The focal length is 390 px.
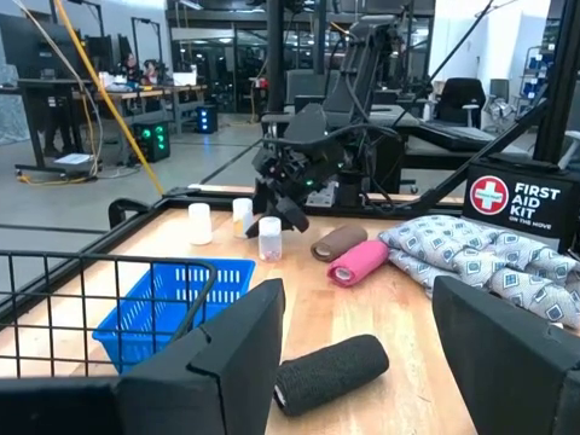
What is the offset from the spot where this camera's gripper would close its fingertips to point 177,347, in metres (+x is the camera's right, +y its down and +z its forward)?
(-0.039, 0.002, -0.040)

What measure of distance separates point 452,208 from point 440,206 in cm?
2.4

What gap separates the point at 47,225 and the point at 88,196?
69.2 cm

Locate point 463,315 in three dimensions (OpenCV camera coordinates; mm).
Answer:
(39, 22, 84)

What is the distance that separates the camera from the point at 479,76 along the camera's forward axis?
4.359 metres

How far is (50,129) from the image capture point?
13.441ft

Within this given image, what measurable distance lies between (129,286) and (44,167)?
4.205 metres

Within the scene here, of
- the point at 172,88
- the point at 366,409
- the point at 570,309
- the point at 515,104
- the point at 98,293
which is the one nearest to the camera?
the point at 366,409

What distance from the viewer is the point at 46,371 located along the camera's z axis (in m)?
0.370

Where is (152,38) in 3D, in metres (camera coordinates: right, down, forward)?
(-1.652, -2.179, 4.912)

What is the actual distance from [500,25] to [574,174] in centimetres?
439.4

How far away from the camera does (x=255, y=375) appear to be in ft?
0.253

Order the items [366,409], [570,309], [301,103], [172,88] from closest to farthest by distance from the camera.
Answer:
[366,409], [570,309], [301,103], [172,88]

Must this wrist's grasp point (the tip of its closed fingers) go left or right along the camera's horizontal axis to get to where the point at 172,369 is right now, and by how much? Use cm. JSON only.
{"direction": "left", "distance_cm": 3.7}

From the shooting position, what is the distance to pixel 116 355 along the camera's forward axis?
0.328 m

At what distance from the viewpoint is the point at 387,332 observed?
41.1 cm

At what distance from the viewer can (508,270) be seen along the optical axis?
44.5 centimetres

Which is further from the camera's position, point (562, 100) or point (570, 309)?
point (562, 100)

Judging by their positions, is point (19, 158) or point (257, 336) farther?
point (19, 158)

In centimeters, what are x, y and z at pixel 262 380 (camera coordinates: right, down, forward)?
(-0.6, 3.4, 8.2)

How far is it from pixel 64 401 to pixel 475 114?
504.9 centimetres

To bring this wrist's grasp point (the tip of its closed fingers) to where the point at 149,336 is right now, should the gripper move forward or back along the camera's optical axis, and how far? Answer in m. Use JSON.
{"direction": "forward", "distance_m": 0.215}

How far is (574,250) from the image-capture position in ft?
2.314

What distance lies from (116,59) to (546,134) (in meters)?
4.934

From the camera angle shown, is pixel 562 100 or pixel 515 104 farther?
pixel 515 104

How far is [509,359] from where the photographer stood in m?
0.067

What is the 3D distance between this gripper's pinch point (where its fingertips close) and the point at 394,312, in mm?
366
